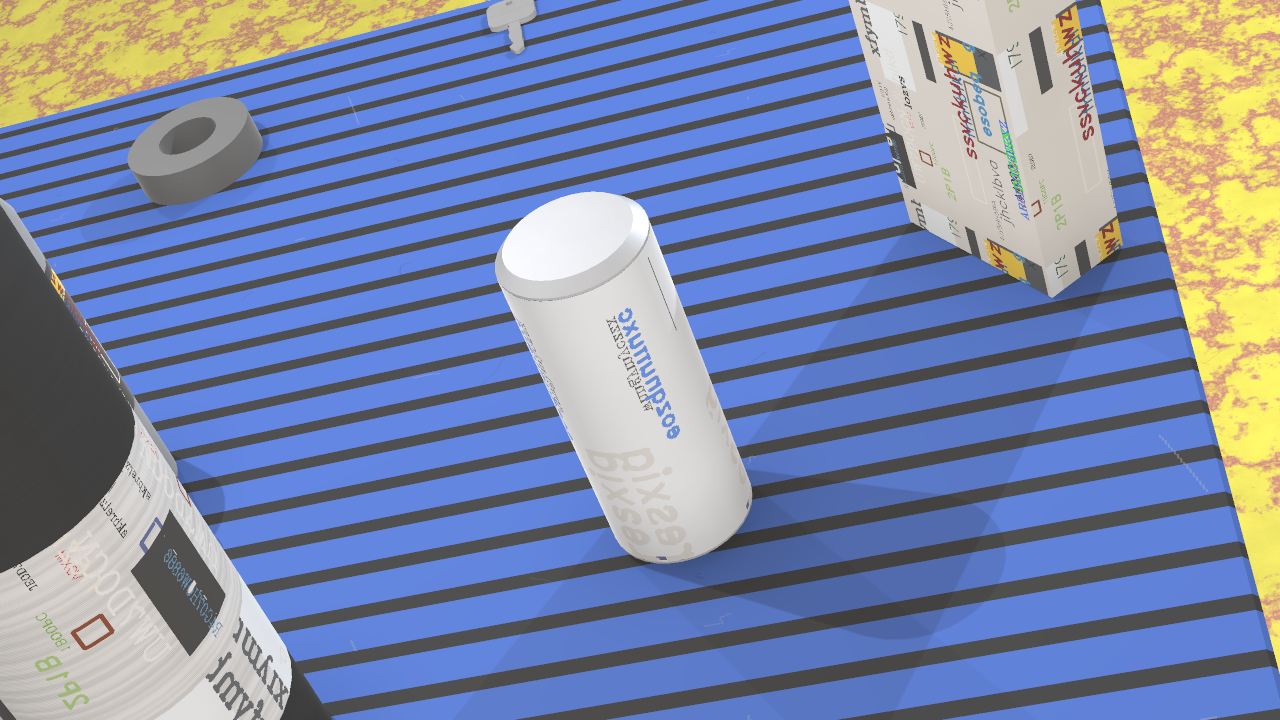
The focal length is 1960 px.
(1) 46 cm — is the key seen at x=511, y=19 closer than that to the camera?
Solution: No
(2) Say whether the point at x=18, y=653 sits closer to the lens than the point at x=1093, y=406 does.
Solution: Yes
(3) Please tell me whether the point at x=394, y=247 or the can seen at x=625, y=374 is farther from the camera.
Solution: The point at x=394, y=247
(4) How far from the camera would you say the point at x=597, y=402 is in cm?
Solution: 64.6 cm
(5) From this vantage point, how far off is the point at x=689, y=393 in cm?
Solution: 65.8 cm
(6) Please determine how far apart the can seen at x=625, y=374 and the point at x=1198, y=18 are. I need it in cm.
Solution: 165.7 cm
